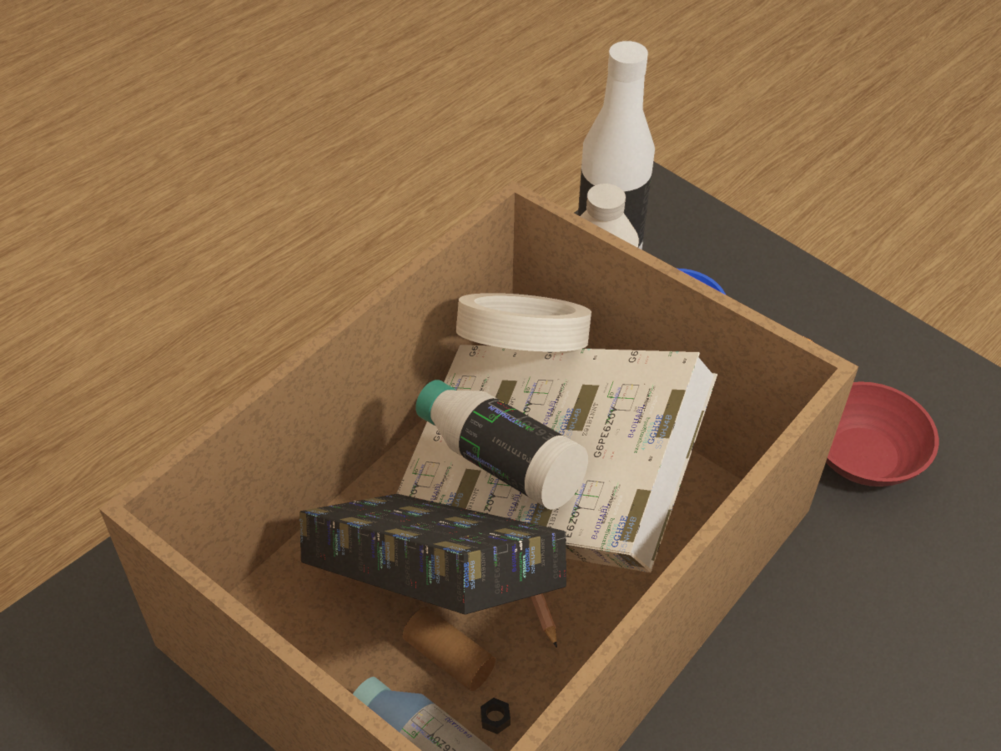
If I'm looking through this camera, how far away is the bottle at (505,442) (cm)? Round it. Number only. 81
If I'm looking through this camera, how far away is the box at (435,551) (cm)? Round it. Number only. 76
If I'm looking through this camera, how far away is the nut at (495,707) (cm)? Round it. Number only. 84
